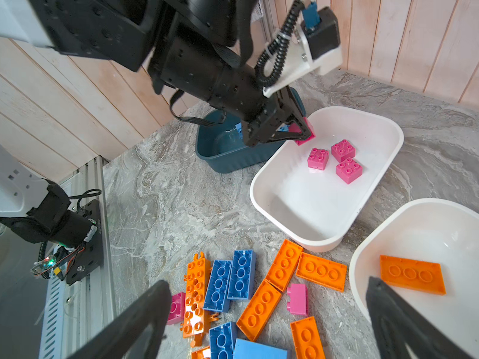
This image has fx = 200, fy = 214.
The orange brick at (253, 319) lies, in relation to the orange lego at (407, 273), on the left side of it in the image.
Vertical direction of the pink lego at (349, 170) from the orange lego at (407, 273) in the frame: up
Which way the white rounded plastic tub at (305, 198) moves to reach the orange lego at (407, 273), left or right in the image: right.
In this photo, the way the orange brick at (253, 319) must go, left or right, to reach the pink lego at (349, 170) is right.
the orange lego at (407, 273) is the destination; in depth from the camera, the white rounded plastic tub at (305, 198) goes closer
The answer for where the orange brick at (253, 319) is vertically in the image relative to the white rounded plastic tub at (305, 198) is down.
